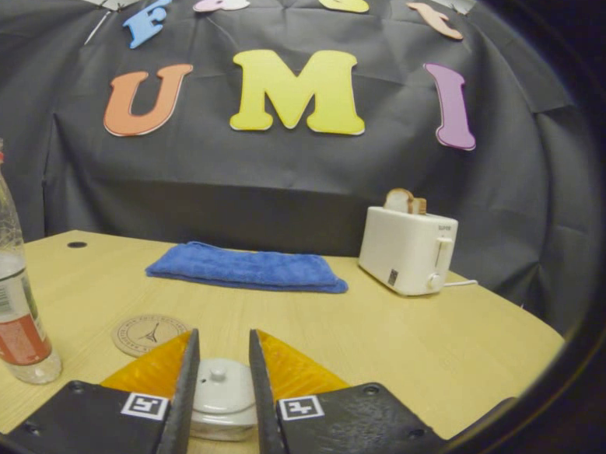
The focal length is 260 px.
Which has the larger depth value, point (x=33, y=270) or point (x=281, y=89)?
[A] point (x=33, y=270)
[B] point (x=281, y=89)
B

What's the distance to point (x=289, y=395) from the camera position?
[A] 1.3 inches
[B] 0.8 inches
[C] 3.1 inches
[D] 2.0 inches
C

Estimate the camera's range to point (x=118, y=348).
[A] 10.7 inches
[B] 16.4 inches
[C] 7.0 inches
[D] 25.2 inches
C

depth of point (x=98, y=130)
[A] 8.6 inches
[B] 23.0 inches
[C] 14.1 inches
[D] 37.5 inches
B

Compare the depth of point (x=144, y=61) and point (x=175, y=305). Which is farther?
[A] point (x=175, y=305)
[B] point (x=144, y=61)
B

Please estimate how far point (x=144, y=61) lies from point (x=289, y=395).
[A] 41.7 inches
[B] 25.7 inches
[C] 67.7 inches
[D] 109.9 inches
A

